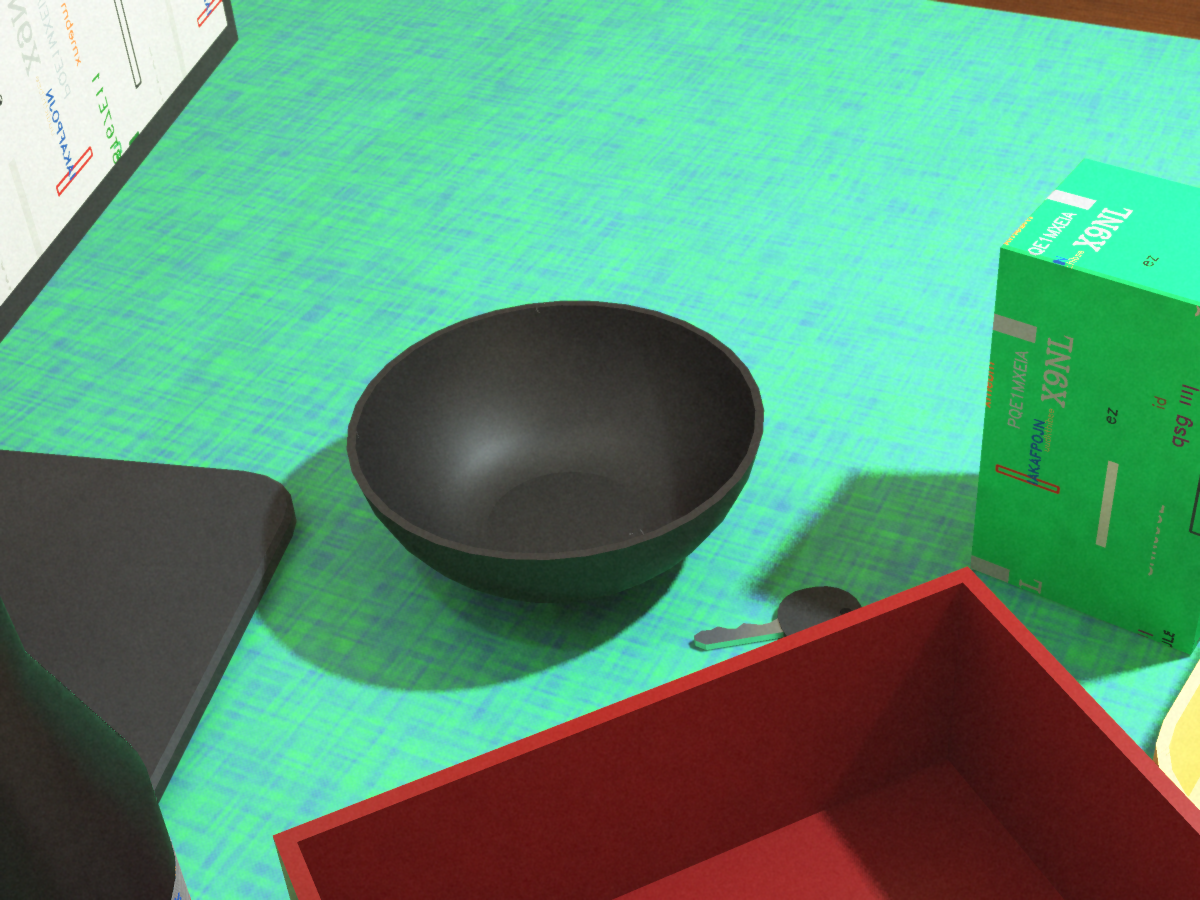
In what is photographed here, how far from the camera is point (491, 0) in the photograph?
38.11 inches

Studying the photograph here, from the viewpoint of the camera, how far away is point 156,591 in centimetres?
59.9

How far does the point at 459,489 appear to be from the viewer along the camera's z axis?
634 millimetres

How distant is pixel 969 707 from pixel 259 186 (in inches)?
18.08

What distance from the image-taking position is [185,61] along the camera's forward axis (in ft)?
2.287

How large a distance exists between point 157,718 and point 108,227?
1.064 feet

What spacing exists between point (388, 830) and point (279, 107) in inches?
20.84

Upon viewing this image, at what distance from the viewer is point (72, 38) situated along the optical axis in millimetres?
610

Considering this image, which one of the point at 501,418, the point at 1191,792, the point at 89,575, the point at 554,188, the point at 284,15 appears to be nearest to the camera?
the point at 1191,792

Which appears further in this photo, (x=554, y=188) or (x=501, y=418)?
(x=554, y=188)

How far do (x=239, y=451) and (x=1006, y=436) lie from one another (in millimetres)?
288

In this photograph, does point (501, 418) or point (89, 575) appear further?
point (501, 418)

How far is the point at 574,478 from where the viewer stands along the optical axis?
64.1 centimetres

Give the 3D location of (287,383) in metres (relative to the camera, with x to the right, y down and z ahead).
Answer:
(-0.124, -0.026, 0.704)

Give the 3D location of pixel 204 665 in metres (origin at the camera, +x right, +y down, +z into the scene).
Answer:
(-0.127, 0.069, 0.570)

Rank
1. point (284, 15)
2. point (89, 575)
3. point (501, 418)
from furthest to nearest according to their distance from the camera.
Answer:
point (284, 15) → point (501, 418) → point (89, 575)

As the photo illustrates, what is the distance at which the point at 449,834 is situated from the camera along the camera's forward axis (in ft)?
1.484

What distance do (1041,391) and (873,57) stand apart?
0.394 metres

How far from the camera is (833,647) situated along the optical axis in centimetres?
47.7

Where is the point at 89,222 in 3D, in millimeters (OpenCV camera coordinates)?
(-182, -81, 633)

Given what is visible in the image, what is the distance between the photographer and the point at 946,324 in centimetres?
70.7

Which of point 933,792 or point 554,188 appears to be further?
point 554,188

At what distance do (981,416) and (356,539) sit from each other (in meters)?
0.235
